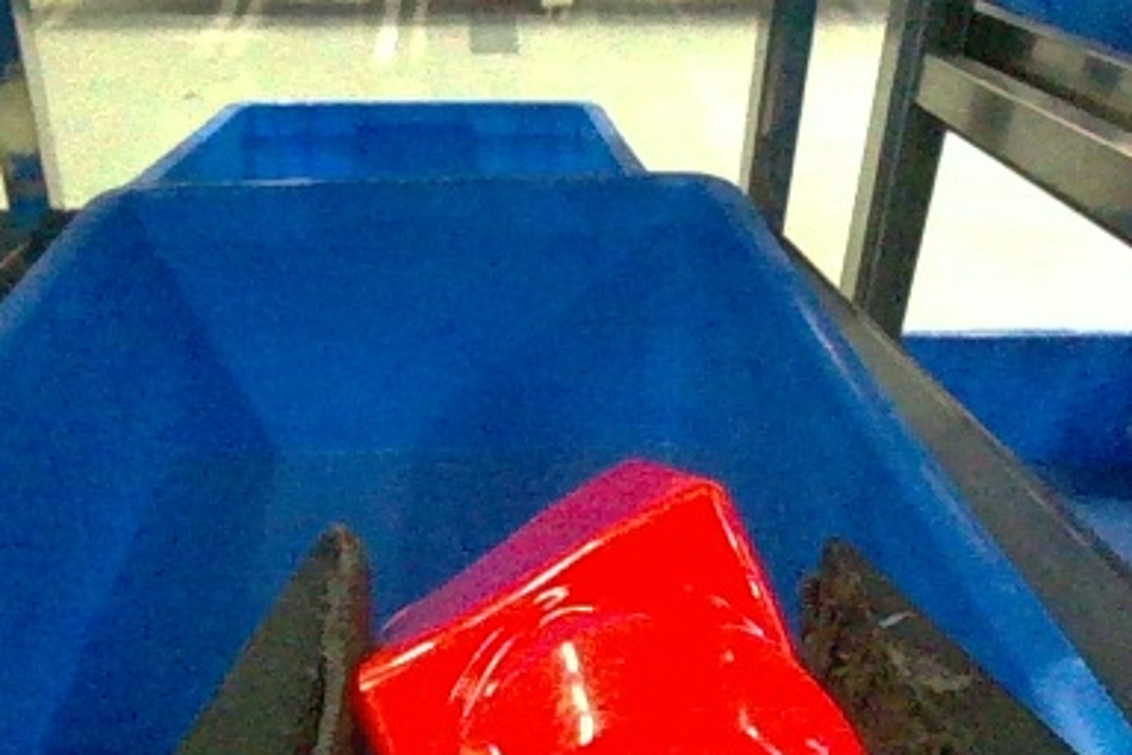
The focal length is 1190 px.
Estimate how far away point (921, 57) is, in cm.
95.0
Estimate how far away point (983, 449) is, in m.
0.641
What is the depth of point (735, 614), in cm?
8.0
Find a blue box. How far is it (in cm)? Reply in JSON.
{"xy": [263, 140], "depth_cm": 102.8}
